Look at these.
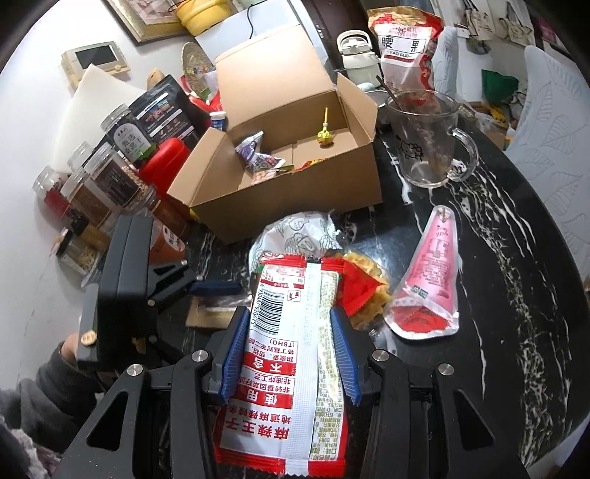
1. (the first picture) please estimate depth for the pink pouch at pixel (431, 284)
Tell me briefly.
About 17.6cm.
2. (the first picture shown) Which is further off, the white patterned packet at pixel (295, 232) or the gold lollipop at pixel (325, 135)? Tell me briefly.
the gold lollipop
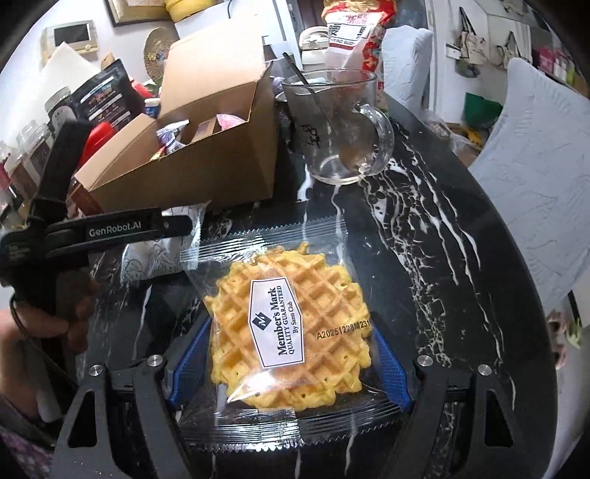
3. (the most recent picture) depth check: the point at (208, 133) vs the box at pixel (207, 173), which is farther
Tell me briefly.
Farther: the point at (208, 133)
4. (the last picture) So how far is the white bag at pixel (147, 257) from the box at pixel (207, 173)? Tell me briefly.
It's about 9.7cm.
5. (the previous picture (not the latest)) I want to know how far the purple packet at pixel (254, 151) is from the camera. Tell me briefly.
Estimated at 38.3cm.
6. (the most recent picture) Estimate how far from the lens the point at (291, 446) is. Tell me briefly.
Somewhere near 9.3cm.
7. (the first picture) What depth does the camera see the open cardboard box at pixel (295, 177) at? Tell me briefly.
22.7cm, roughly.
